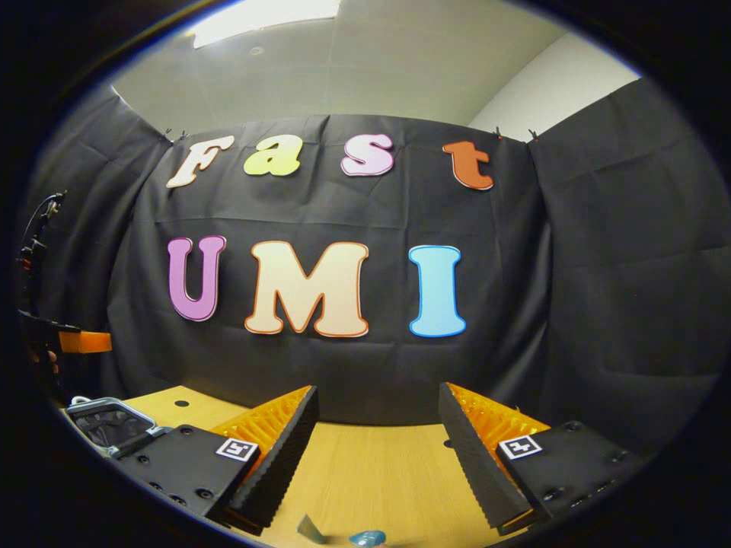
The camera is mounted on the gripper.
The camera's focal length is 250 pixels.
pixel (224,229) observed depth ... 29 in.
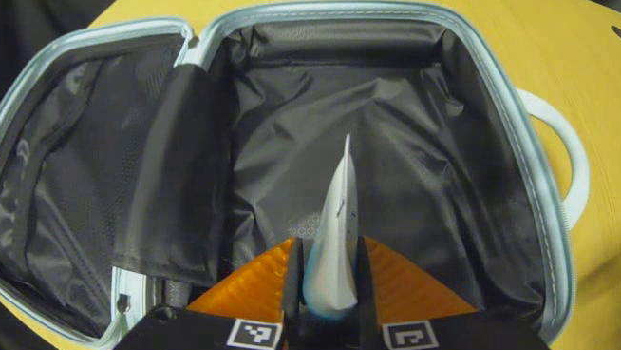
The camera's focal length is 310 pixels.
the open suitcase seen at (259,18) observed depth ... 9 in.
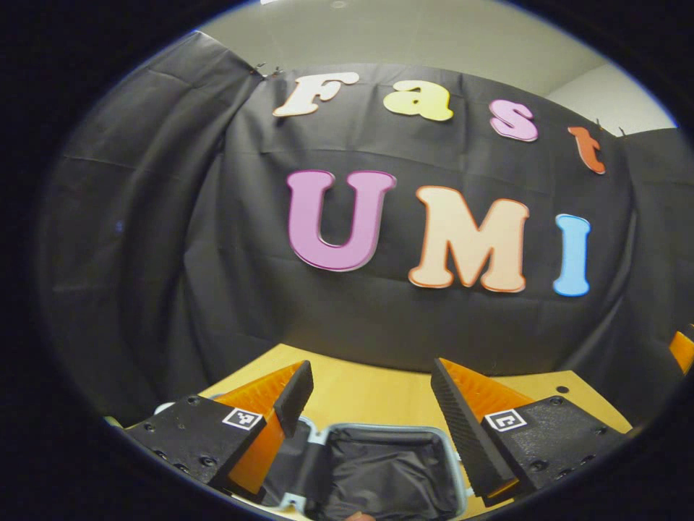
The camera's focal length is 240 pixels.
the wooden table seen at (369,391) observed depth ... 19 in.
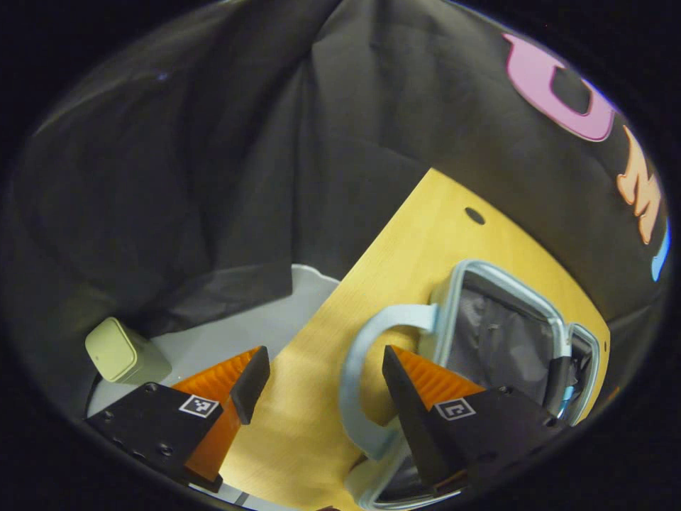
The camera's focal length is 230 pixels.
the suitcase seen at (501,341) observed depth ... 7 in.
